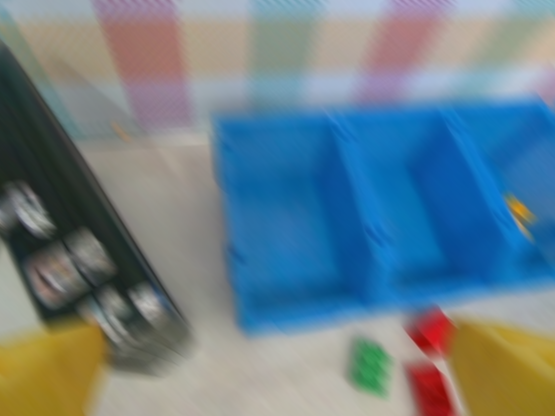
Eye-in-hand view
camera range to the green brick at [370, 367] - 0.38m
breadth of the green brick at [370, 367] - 0.04m
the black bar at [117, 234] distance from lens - 0.22m
